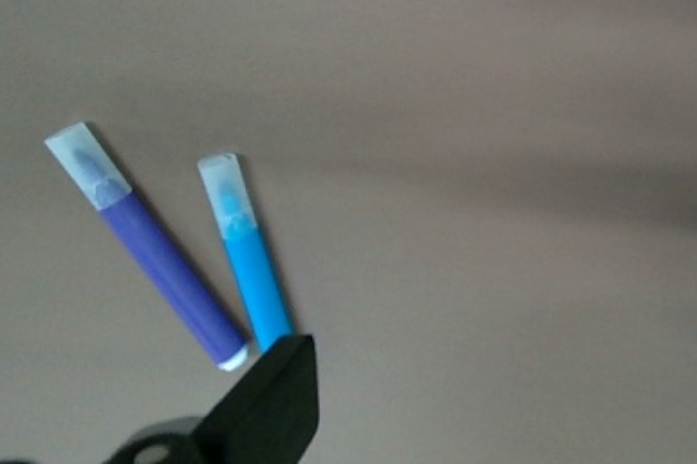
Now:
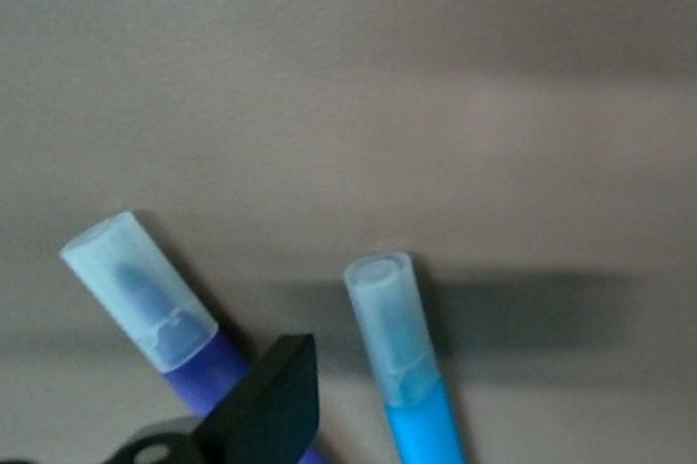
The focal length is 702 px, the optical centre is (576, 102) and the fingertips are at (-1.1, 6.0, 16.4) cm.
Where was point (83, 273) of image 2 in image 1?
[55, 151]
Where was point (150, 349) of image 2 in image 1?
[91, 196]
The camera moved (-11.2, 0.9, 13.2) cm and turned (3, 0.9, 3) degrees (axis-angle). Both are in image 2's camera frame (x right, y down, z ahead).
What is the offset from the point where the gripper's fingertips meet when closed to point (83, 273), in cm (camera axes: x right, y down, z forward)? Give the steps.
Same point in image 1: (55, 151)
Lens distortion: small
Corrected for the turn = (55, 151) rotated by (-3, -0.9, -3) degrees = (39, 217)
Shift in y = 217 − 273 = -56 px
Pixels from centre = 217 − 102 = 115 px
Depth = (focal length × move down − pixels from centre × move ahead) / shift = (702 × 0.9 − 115 × 13.2) / (-56) = (631.8 − 1518) / (-56) = -886.2 / (-56) = 15.8 cm
Right of the camera = (x − centre x) × depth / focal length = (83 − 576) × 15.8 / 702 = -11.1 cm
Down from the camera = (y − centre y) × depth / focal length = (273 − 102) × 15.8 / 702 = 3.8 cm
From the fingertips = (right, down, depth) − fingertips = (-11.1, 3.8, 15.8) − (-1.1, 6.0, 16.4) = (-10.0, -2.2, -0.6) cm
Between the fingers? no
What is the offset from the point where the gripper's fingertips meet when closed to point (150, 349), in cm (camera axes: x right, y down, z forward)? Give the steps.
Same point in image 1: (91, 196)
Lens distortion: small
Corrected for the turn = (91, 196) rotated by (-3, -0.9, -3) degrees = (77, 261)
Shift in y = 261 − 349 = -88 px
Pixels from centre = 261 − 102 = 159 px
Depth = (focal length × move down − pixels from centre × move ahead) / shift = (702 × 0.9 − 159 × 13.2) / (-88) = (631.8 − 2098.8) / (-88) = -1467 / (-88) = 16.7 cm
Right of the camera ≈ -10.3 cm
Down from the camera ≈ 6.0 cm
From the fingertips = (right, down, depth) − fingertips = (-10.3, 6.0, 16.7) − (-1.1, 6.0, 16.4) = (-9.2, 0.0, 0.3) cm
Between the fingers? no
